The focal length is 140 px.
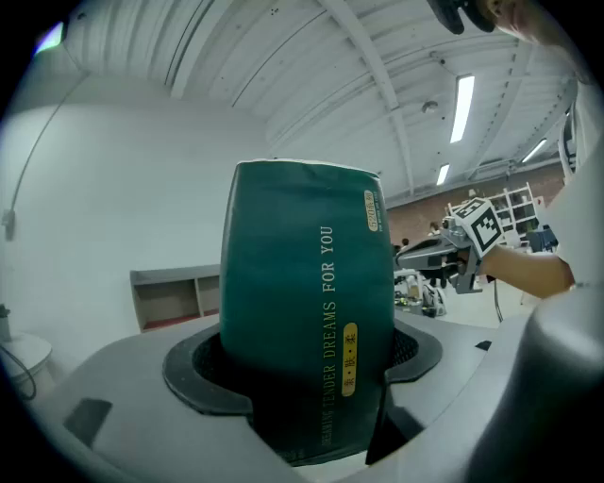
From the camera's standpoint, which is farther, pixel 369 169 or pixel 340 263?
pixel 369 169

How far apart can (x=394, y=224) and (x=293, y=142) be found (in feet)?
14.94

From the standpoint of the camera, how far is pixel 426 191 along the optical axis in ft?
12.19

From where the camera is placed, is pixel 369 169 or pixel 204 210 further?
pixel 369 169

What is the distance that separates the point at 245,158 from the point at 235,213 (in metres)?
1.38

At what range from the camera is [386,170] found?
9.355ft

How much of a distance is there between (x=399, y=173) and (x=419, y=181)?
105.4cm

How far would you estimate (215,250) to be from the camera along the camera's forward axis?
0.86 metres

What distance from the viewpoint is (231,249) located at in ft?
0.26

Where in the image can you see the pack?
(307, 303)

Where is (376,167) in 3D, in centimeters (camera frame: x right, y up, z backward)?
(157.8, 162.5, -274.2)

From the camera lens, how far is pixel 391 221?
4.79 metres

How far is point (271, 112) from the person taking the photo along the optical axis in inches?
51.33

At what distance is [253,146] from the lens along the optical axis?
1226 mm

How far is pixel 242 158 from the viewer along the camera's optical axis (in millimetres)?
1115

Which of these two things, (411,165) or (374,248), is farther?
(411,165)

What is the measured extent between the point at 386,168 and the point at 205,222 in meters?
3.53

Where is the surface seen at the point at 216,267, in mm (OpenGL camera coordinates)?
(-565, -170, -827)
